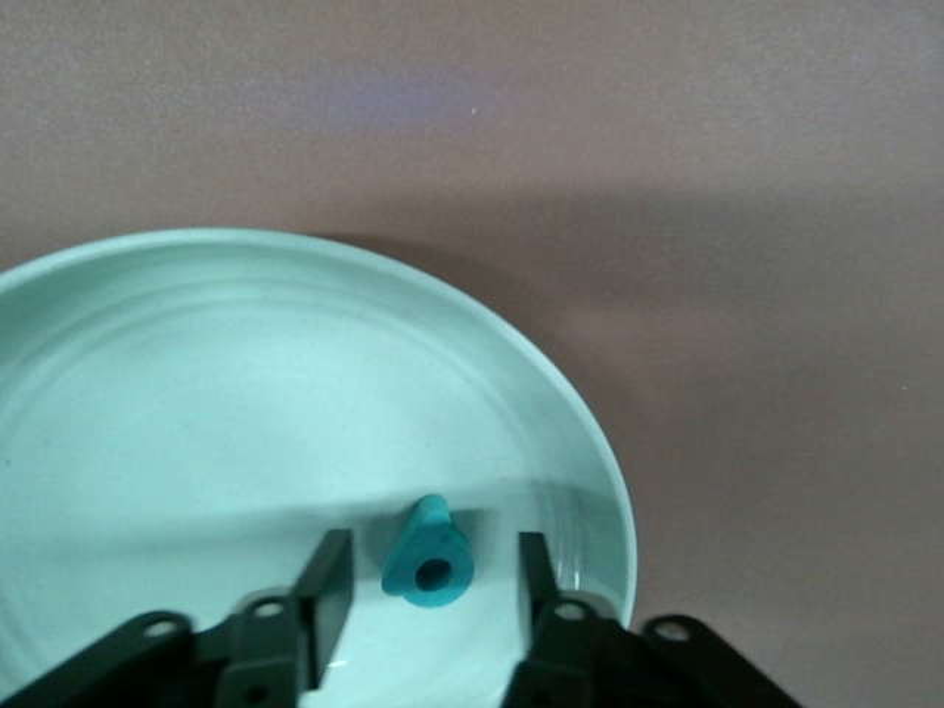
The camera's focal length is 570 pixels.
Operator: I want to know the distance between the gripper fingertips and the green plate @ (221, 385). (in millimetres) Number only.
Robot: 78
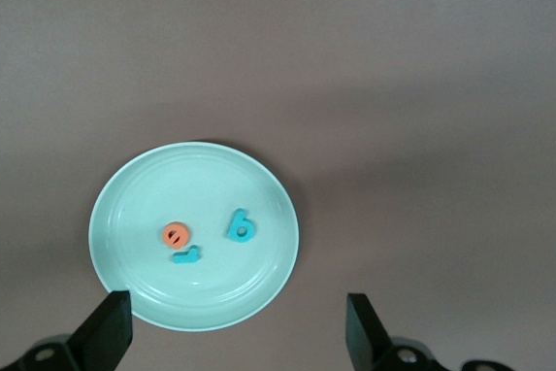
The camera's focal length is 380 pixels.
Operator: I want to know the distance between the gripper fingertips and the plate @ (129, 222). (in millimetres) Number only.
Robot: 241
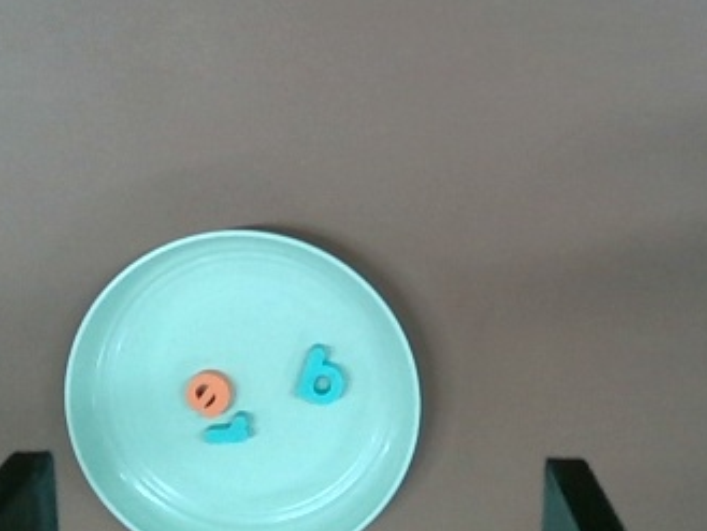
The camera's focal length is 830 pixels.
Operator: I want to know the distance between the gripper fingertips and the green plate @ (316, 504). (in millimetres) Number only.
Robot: 353
